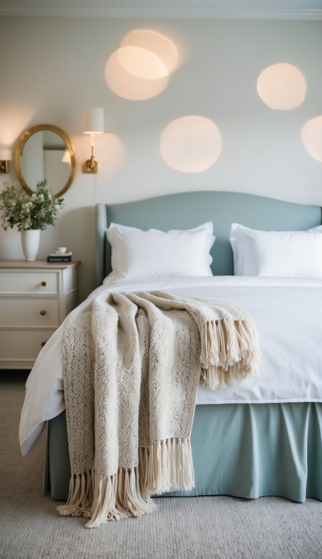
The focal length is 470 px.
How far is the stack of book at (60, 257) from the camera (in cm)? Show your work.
Endpoints: (47, 257), (71, 257)
Actual size ~ 18.1 cm
Apparent size = 71 - 47 = 24 px
Depth = focal length * actual size / apparent size = 470 * 18.1 / 24 = 354.5 cm
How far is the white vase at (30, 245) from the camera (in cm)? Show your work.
Endpoints: (30, 229), (31, 261)
Actual size ~ 23.4 cm
Apparent size = sqrt((31 - 30)**2 + (261 - 229)**2) = 32 px
Depth = focal length * actual size / apparent size = 470 * 23.4 / 32 = 343.7 cm
